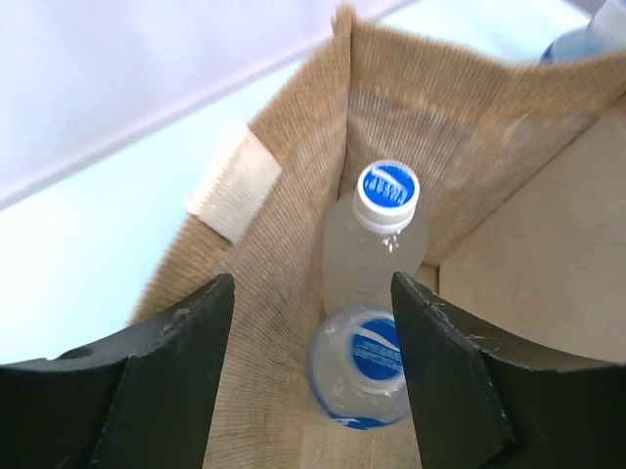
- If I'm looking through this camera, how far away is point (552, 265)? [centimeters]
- 22.3 cm.
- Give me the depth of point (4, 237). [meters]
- 0.410 m.
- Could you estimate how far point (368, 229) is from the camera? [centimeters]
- 19.7 cm.
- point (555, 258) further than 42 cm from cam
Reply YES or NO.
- NO.
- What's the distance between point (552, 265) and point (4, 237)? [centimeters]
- 51.2 cm.
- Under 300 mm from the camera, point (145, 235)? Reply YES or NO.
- NO.
